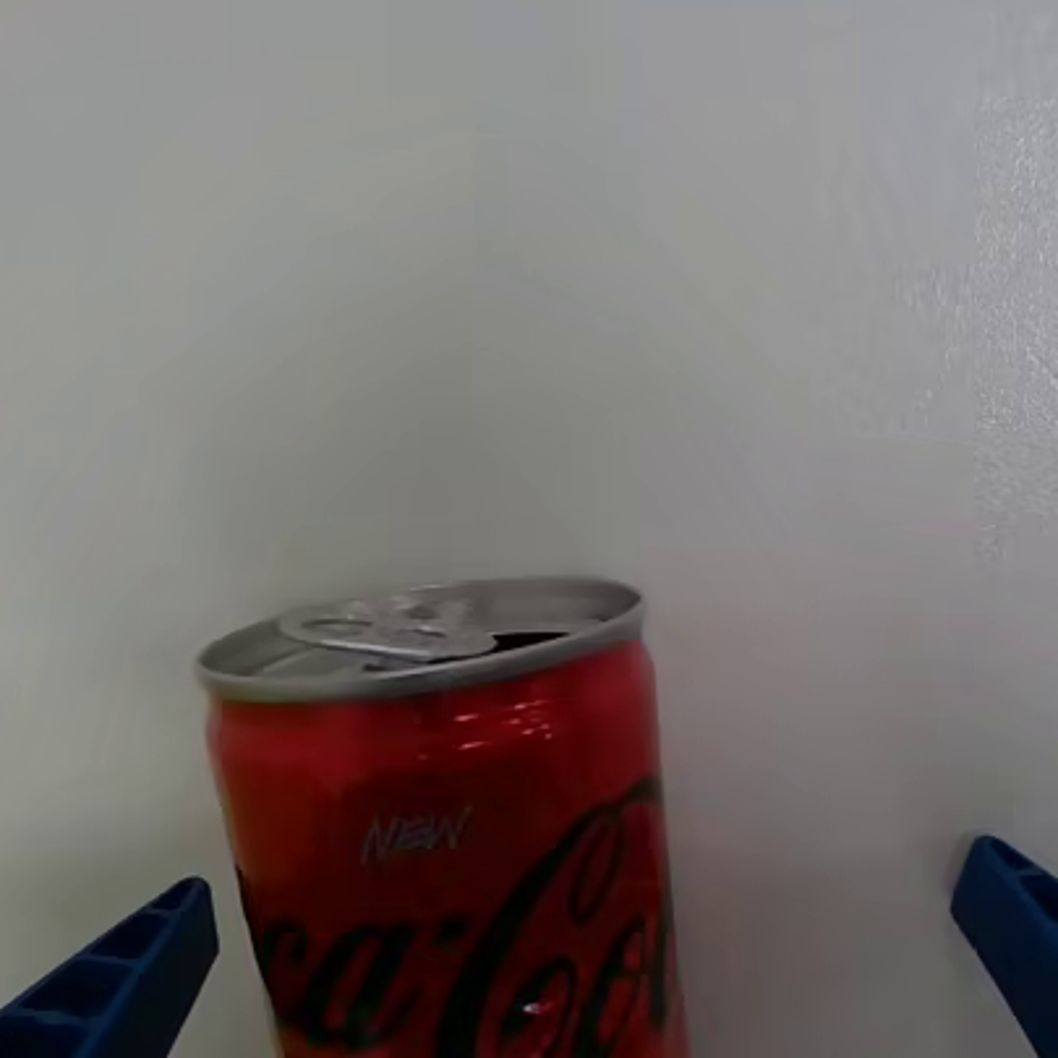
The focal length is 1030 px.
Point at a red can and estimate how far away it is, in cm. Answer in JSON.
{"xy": [468, 991], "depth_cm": 10.2}
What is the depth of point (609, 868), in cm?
10.8
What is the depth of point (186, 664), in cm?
16.3
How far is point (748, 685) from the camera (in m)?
0.142
